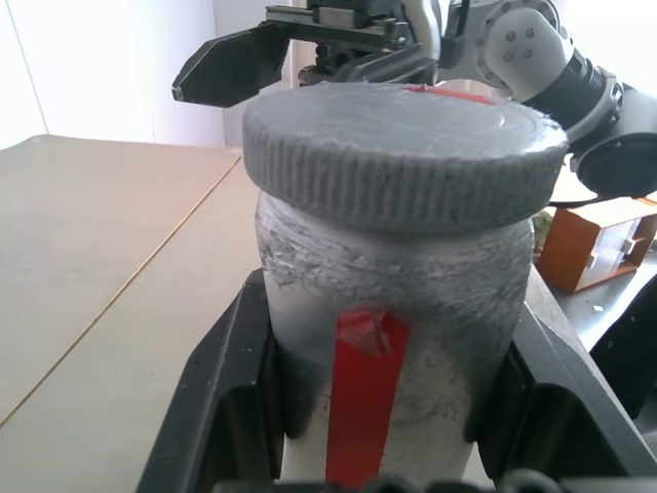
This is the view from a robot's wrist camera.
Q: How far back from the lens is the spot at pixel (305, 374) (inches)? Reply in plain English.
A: The camera is separated from the spot at pixel (305, 374) by 2.5in.
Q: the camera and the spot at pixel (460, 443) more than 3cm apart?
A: Yep
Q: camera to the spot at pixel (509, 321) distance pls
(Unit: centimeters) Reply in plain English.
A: In camera coordinates, the spot at pixel (509, 321) has a depth of 6.2cm.
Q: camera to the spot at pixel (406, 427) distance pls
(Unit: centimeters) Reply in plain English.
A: From the lens, the spot at pixel (406, 427) is about 6.4cm away.
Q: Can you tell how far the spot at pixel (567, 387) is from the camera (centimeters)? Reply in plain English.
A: In this image, the depth of the spot at pixel (567, 387) is roughly 5.9cm.
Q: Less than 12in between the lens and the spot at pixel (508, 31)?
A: Yep
